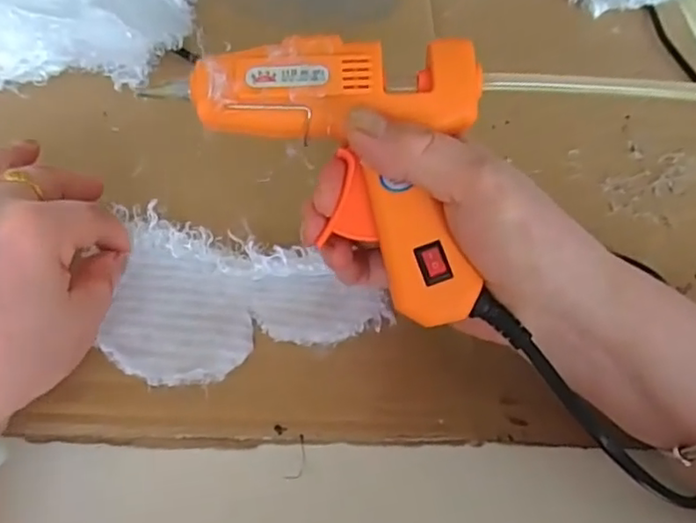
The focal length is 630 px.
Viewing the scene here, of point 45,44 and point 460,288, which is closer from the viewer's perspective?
point 460,288

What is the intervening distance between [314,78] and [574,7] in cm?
31.4

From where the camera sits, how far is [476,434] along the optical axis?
0.918 feet

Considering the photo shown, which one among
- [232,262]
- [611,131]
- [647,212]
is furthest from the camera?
[611,131]

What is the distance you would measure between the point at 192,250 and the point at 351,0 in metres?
0.247

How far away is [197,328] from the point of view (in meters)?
0.294

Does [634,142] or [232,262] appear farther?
[634,142]

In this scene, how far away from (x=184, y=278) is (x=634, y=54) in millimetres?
344

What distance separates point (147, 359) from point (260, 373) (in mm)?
51

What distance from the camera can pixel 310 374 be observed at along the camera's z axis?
0.946 ft

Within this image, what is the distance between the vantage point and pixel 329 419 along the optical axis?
0.917 ft

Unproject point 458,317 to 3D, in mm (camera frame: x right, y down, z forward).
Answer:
(42, 22, 242)

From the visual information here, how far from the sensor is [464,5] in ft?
1.524

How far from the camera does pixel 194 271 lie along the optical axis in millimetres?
310

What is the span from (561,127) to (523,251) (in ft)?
0.642

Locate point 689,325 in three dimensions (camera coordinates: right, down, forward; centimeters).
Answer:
(12.8, 2.4, 23.6)

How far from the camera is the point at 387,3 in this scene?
461 millimetres

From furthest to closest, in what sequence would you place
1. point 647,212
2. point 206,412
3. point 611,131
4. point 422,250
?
1. point 611,131
2. point 647,212
3. point 206,412
4. point 422,250

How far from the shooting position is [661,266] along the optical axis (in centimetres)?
33.5

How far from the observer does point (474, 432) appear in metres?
0.280

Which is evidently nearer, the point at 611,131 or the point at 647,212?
the point at 647,212

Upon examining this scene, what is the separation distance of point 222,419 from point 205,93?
136mm

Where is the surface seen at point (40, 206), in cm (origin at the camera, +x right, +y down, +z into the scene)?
(-11.6, -2.1, 23.8)
